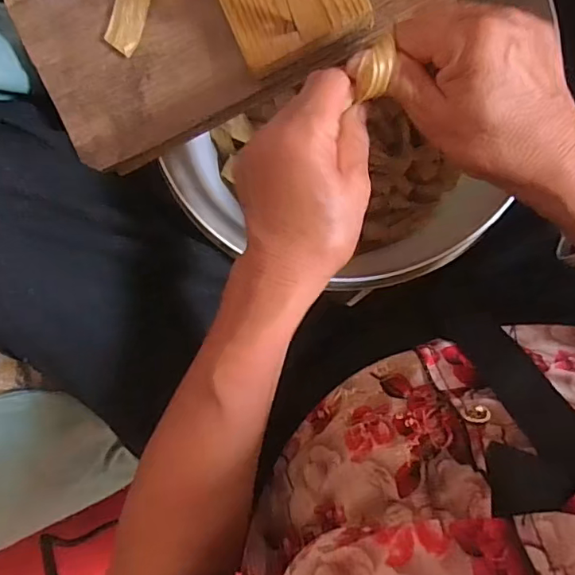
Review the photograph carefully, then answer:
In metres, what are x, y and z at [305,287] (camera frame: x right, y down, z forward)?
(0.010, 0.000, 0.279)

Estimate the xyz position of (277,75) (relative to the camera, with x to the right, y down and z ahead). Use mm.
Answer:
(-7, -151, 358)

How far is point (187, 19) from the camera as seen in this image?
1.191 ft

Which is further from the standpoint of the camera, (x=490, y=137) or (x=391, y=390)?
(x=391, y=390)

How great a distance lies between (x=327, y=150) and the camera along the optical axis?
262mm

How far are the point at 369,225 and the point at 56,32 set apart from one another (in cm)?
35.2

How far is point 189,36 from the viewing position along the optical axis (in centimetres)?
36.6

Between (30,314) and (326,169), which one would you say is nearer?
(326,169)

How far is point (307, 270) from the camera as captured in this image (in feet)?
0.894

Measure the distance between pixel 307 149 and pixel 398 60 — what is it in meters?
0.071

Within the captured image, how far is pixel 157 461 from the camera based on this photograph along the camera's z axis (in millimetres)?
296

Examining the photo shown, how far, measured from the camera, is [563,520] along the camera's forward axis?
19.9cm

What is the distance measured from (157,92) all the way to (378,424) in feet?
0.907

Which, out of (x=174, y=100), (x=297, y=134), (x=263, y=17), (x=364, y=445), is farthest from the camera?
(x=174, y=100)

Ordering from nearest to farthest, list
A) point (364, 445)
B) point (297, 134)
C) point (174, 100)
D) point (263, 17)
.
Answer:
point (297, 134), point (364, 445), point (263, 17), point (174, 100)

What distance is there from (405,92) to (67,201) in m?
0.211

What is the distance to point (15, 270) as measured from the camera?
0.311 m

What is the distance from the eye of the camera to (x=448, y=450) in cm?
27.2

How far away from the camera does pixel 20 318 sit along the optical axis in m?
0.329

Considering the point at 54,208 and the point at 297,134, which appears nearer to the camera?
the point at 297,134

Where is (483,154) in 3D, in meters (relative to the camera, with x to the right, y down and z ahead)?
(0.101, -0.069, 0.265)

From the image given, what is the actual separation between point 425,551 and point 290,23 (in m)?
0.311

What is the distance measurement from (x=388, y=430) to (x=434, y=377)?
0.043 m
